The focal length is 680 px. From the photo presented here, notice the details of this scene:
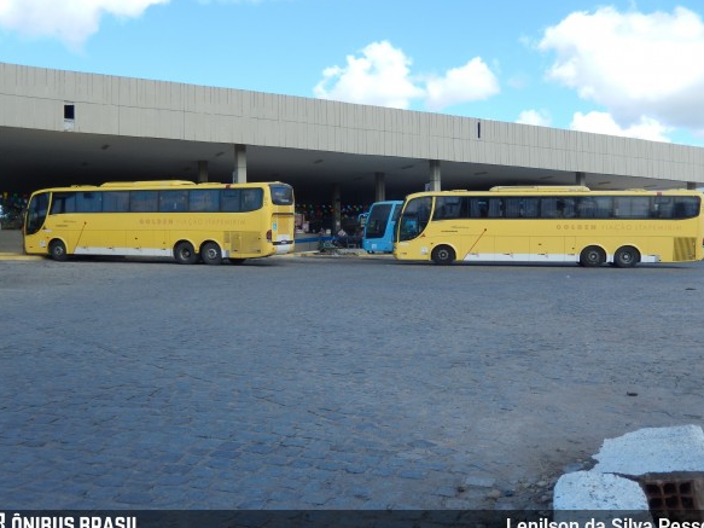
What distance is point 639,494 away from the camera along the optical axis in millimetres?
3342

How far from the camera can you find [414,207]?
25.7 m

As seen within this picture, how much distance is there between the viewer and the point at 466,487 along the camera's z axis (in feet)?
12.7

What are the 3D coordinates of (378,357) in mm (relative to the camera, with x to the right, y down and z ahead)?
(296, 1036, 7556)

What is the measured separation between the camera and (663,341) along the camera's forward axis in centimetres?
849

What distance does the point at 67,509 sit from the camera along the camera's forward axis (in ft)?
11.6

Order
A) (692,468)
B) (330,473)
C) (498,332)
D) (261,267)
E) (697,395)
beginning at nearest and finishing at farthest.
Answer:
(692,468) → (330,473) → (697,395) → (498,332) → (261,267)

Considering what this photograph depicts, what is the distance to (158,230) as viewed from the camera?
84.7 feet

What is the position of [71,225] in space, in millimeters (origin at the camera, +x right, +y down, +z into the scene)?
(-11208, -1547, 26938)

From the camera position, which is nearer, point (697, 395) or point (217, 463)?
point (217, 463)

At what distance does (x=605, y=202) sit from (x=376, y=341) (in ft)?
60.4

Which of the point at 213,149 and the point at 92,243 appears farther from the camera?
the point at 213,149

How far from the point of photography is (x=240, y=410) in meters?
5.37

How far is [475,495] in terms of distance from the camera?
3.76 metres

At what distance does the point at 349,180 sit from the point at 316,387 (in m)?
41.7

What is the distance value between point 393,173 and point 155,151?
15.5m

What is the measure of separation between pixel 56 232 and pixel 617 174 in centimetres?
3159

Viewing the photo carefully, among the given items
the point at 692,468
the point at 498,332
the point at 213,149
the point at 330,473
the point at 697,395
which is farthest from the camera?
the point at 213,149

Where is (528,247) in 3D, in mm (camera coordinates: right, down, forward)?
(6495, -625, 25010)

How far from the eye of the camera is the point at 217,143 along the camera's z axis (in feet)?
96.9

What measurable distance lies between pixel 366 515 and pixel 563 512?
97 cm

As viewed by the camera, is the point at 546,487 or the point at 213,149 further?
the point at 213,149

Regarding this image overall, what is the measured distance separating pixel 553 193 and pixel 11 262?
2047 cm
